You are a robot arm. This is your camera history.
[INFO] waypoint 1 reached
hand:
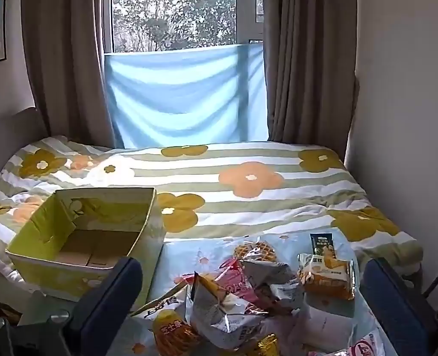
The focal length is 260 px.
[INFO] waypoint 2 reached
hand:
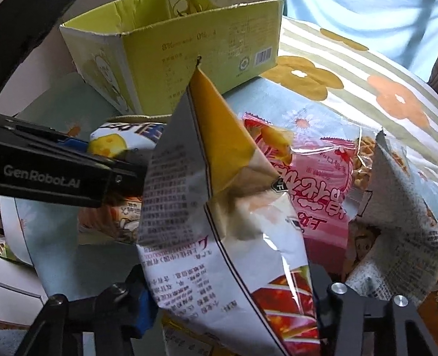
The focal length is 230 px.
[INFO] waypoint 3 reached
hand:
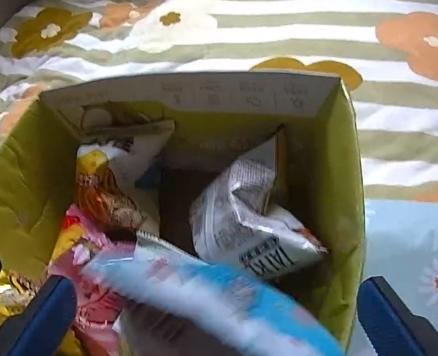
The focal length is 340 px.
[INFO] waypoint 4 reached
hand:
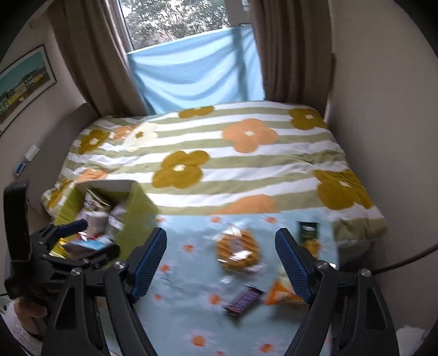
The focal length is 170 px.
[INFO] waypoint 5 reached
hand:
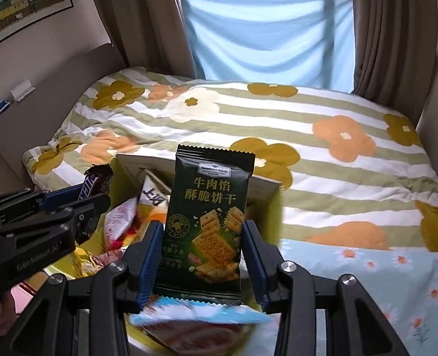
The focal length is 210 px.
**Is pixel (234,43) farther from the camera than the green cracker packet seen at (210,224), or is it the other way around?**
Pixel (234,43)

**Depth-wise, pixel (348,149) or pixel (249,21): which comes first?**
Pixel (348,149)

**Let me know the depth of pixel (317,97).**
35.1 in

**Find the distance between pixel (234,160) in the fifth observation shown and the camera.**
5.2 in

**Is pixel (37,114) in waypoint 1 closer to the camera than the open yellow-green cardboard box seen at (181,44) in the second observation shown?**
No

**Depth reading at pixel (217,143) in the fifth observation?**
31.4 in

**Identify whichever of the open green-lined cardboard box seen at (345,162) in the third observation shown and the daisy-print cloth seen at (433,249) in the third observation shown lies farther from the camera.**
The daisy-print cloth

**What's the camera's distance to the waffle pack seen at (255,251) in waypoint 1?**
20.3 in

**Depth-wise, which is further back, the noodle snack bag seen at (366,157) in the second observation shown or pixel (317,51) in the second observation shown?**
Pixel (317,51) in the second observation shown

